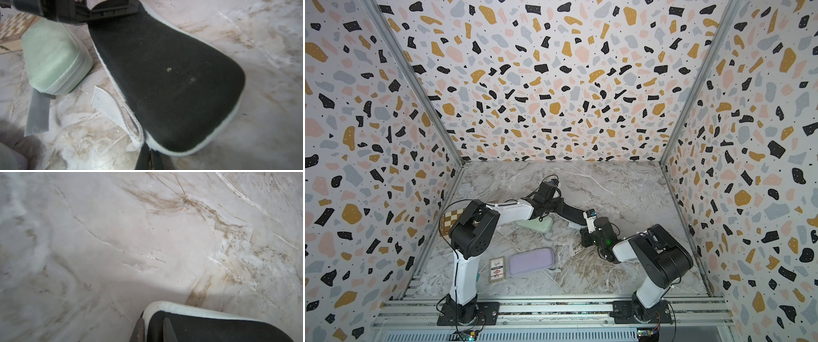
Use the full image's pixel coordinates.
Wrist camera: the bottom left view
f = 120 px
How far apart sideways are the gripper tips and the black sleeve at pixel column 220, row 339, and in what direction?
right by 2.6 in
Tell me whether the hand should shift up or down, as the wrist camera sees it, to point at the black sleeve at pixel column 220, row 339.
down
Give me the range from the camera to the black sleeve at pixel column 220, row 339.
5.0 in
